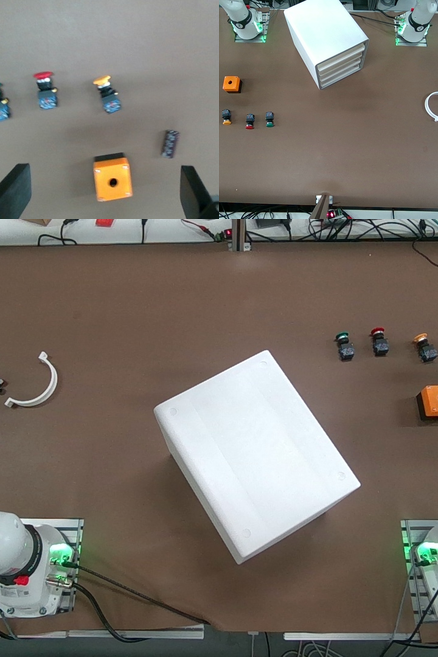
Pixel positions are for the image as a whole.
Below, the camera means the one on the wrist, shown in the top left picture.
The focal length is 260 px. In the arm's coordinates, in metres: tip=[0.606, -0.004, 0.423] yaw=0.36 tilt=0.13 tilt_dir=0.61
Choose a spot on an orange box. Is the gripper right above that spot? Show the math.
Orange box: pixel (111, 179)
Where the gripper would land: (94, 89)
Error right in the image ≈ 0.031 m
Error up in the image ≈ -0.195 m
Image right, in the arm's axes = (cos(yaw), sin(yaw)) = (cos(0.36), sin(0.36)) = (0.936, 0.352)
Image up, in the arm's axes = (-sin(yaw), cos(yaw)) = (-0.352, 0.936)
Move = error right × image right + error up × image up = 0.031 × (0.936, 0.352) + (-0.195) × (-0.352, 0.936) = (0.098, -0.172) m
Goal = tip + move = (0.606, -0.004) + (0.098, -0.172) = (0.704, -0.176) m
Distance to move = √(0.098² + (-0.172)²) = 0.198 m
Lined up (within 0.02 m)? 0.198 ≥ 0.02, so no
